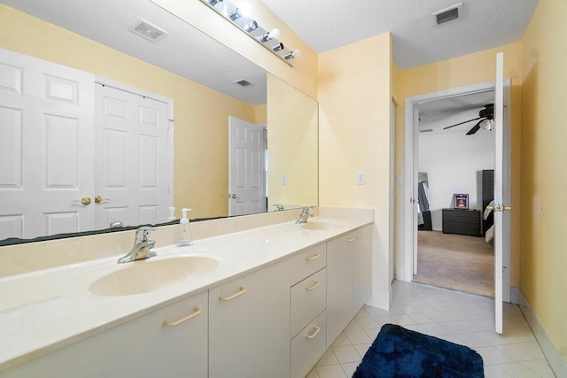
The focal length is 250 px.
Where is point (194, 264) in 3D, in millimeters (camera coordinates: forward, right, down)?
(1062, -386, 326)

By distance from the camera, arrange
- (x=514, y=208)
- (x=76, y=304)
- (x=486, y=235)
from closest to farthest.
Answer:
(x=76, y=304)
(x=514, y=208)
(x=486, y=235)

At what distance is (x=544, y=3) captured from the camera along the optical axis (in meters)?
1.64

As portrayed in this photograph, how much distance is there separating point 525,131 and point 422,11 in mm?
1359

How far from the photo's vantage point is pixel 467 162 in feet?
18.0

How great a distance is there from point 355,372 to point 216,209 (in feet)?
4.00

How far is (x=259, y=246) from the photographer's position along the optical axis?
1.24 m

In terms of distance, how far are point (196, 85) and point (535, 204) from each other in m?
2.47

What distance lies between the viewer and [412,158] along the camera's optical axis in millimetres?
2771

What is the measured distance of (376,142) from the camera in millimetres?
2178

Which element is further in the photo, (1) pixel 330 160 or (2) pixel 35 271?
(1) pixel 330 160

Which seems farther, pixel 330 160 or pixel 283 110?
pixel 330 160

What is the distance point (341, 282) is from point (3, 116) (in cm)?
175

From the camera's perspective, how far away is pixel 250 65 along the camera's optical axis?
5.63 ft

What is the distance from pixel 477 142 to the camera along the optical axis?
5.36 meters

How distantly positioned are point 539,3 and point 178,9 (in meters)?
2.45

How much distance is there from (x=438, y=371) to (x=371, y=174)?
55.9 inches

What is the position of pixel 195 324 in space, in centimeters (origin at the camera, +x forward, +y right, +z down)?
(73, -26, 40)

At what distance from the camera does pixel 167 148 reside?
4.05 feet

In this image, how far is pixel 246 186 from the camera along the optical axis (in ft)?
5.66

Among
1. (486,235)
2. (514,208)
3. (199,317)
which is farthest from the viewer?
(486,235)

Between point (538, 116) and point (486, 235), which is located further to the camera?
point (486, 235)

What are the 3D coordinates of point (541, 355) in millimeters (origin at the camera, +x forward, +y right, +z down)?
(1526, 1608, 1037)
